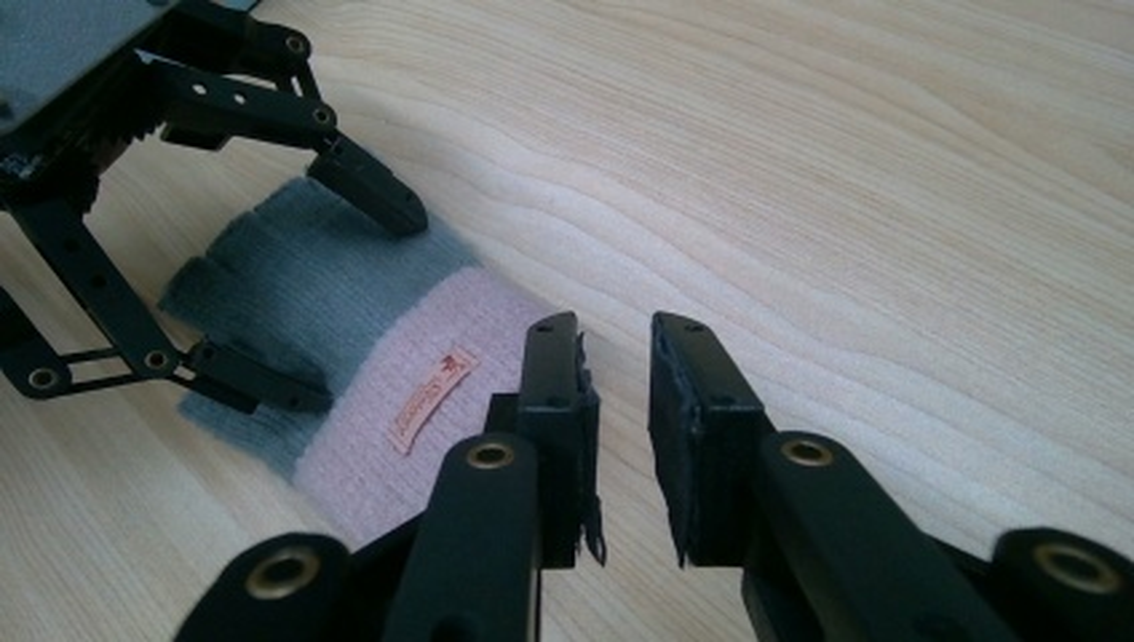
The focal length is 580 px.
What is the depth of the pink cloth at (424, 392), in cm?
16.3
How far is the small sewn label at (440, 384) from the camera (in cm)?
15.9
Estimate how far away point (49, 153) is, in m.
0.138
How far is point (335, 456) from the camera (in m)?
0.164
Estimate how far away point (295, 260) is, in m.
0.210
